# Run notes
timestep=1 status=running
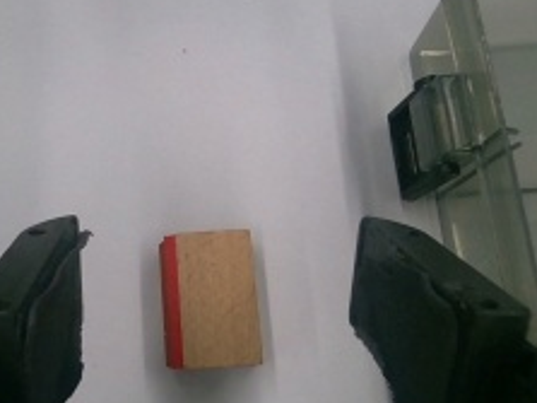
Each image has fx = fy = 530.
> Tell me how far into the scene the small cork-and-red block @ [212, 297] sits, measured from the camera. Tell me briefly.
Depth: 13.5 centimeters.
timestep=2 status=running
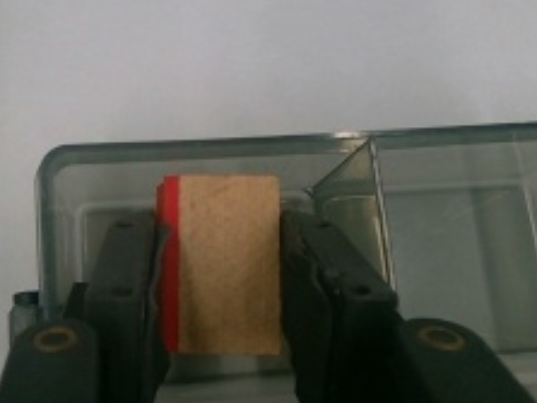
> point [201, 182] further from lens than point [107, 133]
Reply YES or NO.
NO
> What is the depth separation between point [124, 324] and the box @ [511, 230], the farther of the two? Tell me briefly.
Around 9.1 centimeters, I think.
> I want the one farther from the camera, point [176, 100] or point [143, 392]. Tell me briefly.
Point [176, 100] sits farther back.
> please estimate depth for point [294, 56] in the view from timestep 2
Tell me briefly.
It's roughly 15.7 centimeters from the lens.
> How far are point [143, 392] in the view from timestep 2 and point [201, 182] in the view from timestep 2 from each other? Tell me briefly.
3.5 centimeters
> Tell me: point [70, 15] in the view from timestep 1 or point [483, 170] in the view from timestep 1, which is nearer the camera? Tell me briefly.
Should be point [483, 170] in the view from timestep 1.
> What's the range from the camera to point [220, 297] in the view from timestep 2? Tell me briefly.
The camera is 8.6 centimeters from point [220, 297] in the view from timestep 2.
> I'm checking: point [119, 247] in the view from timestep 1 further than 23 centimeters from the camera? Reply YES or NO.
NO
